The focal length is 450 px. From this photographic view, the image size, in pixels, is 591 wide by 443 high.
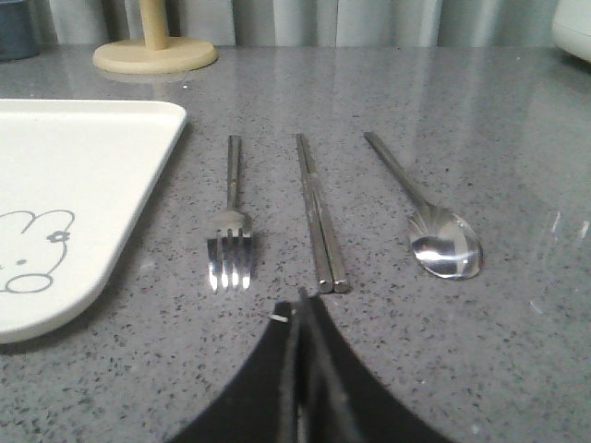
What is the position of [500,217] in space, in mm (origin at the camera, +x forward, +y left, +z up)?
(270, -123, -4)

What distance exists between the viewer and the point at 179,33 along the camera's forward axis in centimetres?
65.5

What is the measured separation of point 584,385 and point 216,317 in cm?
14.6

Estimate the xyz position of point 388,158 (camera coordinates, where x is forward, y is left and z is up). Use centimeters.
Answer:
(33.1, -7.0, 3.8)

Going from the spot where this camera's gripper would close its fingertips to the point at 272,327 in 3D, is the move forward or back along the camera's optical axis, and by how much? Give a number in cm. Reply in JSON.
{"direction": "back", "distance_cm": 2.0}

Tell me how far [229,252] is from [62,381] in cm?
9.3

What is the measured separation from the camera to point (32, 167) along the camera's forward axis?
315 millimetres

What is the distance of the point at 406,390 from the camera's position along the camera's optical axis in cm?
16.8

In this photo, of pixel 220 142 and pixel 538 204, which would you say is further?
pixel 220 142

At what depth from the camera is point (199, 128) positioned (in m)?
0.38

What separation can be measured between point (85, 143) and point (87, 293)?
195 millimetres

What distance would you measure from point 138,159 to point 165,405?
0.682 ft

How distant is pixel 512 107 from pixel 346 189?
9.37 inches

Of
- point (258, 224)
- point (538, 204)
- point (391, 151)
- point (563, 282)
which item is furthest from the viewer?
point (391, 151)

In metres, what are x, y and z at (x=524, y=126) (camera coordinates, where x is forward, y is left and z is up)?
(0.393, -0.199, 0.072)

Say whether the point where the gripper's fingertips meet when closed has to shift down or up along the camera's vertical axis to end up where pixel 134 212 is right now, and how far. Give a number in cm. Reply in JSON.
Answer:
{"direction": "up", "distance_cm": 3.1}

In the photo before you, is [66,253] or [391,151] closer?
[66,253]

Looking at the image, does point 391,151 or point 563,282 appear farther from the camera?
point 391,151

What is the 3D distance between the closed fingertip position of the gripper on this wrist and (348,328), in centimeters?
8.3

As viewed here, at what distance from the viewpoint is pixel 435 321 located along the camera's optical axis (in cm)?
19.8

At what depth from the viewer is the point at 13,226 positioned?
254 mm

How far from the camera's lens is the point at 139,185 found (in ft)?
0.97

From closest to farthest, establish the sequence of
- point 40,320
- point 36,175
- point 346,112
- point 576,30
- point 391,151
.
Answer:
1. point 40,320
2. point 36,175
3. point 391,151
4. point 346,112
5. point 576,30

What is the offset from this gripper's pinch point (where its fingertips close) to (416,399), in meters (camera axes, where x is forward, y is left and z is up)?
(0.049, -0.042, -0.036)

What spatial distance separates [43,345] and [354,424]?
0.539ft

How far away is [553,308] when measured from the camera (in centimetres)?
20.6

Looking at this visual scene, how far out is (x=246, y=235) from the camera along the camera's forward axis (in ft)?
0.77
